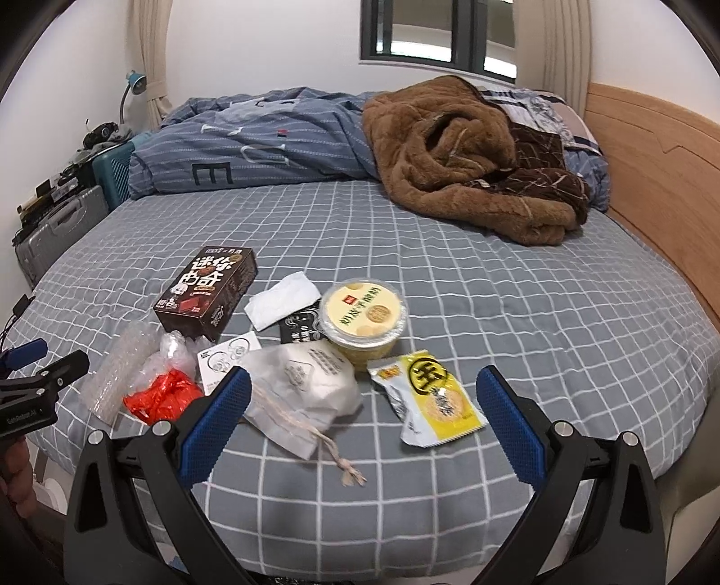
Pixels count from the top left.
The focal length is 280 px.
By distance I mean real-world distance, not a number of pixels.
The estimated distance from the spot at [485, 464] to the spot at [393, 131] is 78cm.
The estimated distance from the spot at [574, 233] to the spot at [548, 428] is 80cm.
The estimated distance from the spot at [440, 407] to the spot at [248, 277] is 31cm.
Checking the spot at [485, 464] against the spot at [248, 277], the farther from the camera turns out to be the spot at [248, 277].
